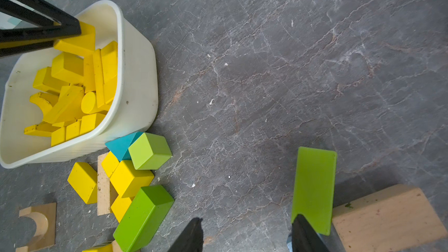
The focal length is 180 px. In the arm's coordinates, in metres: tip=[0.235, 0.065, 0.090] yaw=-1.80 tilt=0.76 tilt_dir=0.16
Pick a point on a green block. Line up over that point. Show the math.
Green block: pixel (316, 163)
Going straight down, the gripper lands at: (275, 206)
Gap right in the picture ≈ 0.040 m
Gap up in the picture ≈ 0.036 m
Picture right, in the arm's axes = (cos(yaw), sin(yaw)) = (cos(-1.80), sin(-1.80)) = (-0.227, -0.974)
Picture up, in the arm's axes = (-sin(yaw), cos(yaw)) = (0.974, -0.227)
Move = gap right × picture right + gap up × picture up = 0.040 × (-0.227, -0.974) + 0.036 × (0.974, -0.227) = (0.026, -0.047) m
Goal = tip + move = (0.235, 0.065) + (0.026, -0.047) = (0.261, 0.018) m
Length of the move = √(0.026² + (-0.047)²) = 0.054 m
Lined up before moving (within 0.02 m)? 0.054 ≥ 0.02, so no
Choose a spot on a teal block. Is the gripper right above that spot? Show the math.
Teal block: pixel (118, 145)
Going straight down, the gripper lands at: (275, 206)
Gap right in the picture ≈ -0.186 m
Gap up in the picture ≈ 0.059 m
Picture right, in the arm's axes = (cos(yaw), sin(yaw)) = (cos(-1.80), sin(-1.80)) = (-0.227, -0.974)
Picture up, in the arm's axes = (-sin(yaw), cos(yaw)) = (0.974, -0.227)
Move = gap right × picture right + gap up × picture up = -0.186 × (-0.227, -0.974) + 0.059 × (0.974, -0.227) = (0.100, 0.168) m
Goal = tip + move = (0.235, 0.065) + (0.100, 0.168) = (0.335, 0.233) m
Length of the move = √(0.100² + 0.168²) = 0.196 m
Lined up (within 0.02 m)? 0.196 ≥ 0.02, so no
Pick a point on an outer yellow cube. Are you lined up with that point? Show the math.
Outer yellow cube: pixel (81, 179)
Going straight down, the gripper lands at: (275, 206)
Gap right in the picture ≈ -0.277 m
Gap up in the picture ≈ 0.021 m
Picture right, in the arm's axes = (cos(yaw), sin(yaw)) = (cos(-1.80), sin(-1.80)) = (-0.227, -0.974)
Picture up, in the arm's axes = (-sin(yaw), cos(yaw)) = (0.974, -0.227)
Move = gap right × picture right + gap up × picture up = -0.277 × (-0.227, -0.974) + 0.021 × (0.974, -0.227) = (0.083, 0.265) m
Goal = tip + move = (0.235, 0.065) + (0.083, 0.265) = (0.318, 0.330) m
Length of the move = √(0.083² + 0.265²) = 0.278 m
Lined up (within 0.02 m)? 0.278 ≥ 0.02, so no
